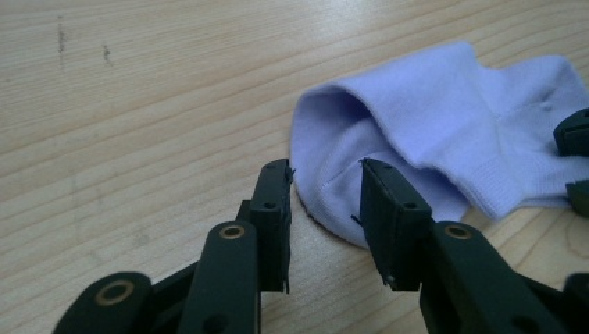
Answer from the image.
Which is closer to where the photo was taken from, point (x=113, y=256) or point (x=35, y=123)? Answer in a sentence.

I'd say point (x=113, y=256).

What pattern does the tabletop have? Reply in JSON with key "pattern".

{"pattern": "wood grain"}

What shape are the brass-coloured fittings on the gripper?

They are round, like small rings.

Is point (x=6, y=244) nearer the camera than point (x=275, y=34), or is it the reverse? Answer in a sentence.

Point (x=6, y=244) is closer.

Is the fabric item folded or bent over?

Yes, part of the fabric is folded over.

